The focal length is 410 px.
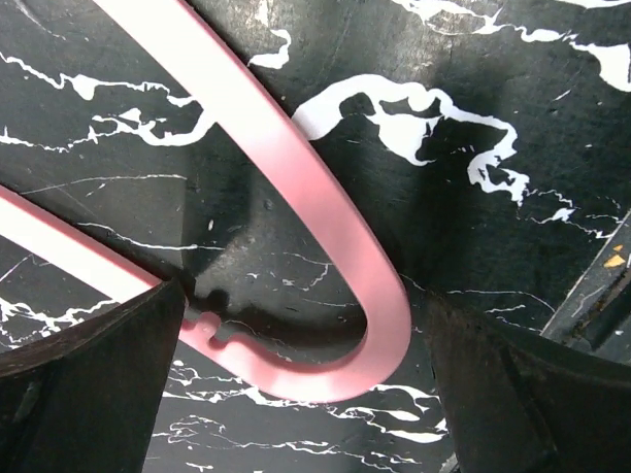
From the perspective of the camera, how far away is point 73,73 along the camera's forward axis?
4.59 inches

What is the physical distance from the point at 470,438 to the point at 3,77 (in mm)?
166

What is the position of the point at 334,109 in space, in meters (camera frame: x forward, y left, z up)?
(0.119, -0.006, 0.037)

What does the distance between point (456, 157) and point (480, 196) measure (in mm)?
17

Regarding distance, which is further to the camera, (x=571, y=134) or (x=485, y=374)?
(x=571, y=134)

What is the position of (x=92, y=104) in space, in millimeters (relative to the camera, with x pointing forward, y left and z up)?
(121, 69, 41)

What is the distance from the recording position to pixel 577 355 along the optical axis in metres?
0.083

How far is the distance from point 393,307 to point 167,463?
0.609 ft

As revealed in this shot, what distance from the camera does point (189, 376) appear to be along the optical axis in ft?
0.622

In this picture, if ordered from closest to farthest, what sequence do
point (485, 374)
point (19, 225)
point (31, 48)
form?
point (485, 374) < point (31, 48) < point (19, 225)

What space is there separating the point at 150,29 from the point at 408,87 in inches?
2.83

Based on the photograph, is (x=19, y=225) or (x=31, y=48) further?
(x=19, y=225)

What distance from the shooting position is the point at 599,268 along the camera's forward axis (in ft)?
0.540

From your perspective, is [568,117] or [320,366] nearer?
[568,117]

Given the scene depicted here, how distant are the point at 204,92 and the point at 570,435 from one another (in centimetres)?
11.2

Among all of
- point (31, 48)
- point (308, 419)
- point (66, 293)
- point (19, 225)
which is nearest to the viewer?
point (31, 48)

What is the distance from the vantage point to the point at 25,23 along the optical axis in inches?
4.32

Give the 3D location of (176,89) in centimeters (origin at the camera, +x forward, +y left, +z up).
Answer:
(11.8, 4.1, 4.3)

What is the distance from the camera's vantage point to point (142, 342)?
111 mm

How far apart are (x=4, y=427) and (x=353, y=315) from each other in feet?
0.394

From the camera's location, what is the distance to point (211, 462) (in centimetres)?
23.1

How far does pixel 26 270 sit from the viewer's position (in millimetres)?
159

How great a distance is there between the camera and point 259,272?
153 millimetres
